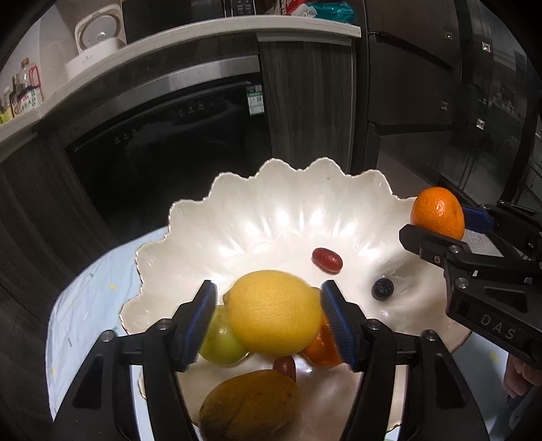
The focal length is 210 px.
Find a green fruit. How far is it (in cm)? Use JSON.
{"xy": [220, 343], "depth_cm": 12.4}
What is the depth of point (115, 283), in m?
0.217
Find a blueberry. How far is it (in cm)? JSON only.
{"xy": [383, 289], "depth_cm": 16.5}
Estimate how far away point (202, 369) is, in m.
0.135
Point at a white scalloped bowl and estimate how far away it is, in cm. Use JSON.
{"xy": [288, 204], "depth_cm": 24.5}
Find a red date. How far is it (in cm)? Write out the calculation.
Position in the image: (327, 260)
Endpoints: (322, 270), (332, 250)
Size in the image = √((332 − 322)² + (270 − 250)²) = 22 px
Real size ≈ 2.2 cm
Depth = focal length × real size / size in the image = 210 × 2.2 / 22 = 21.0 cm
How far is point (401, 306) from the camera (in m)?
0.155
